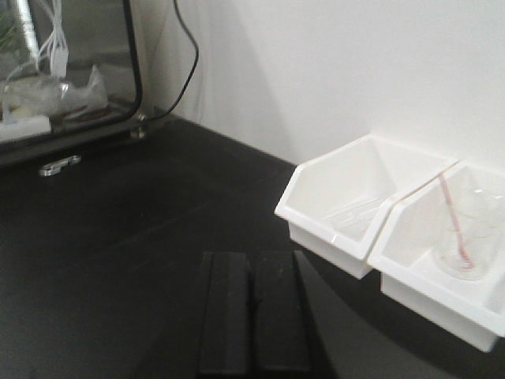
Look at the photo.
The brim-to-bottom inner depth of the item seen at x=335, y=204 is 4.3 in.
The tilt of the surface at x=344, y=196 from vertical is 6°.
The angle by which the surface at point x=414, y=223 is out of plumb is 3°.
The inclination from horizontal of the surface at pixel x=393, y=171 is 85°.
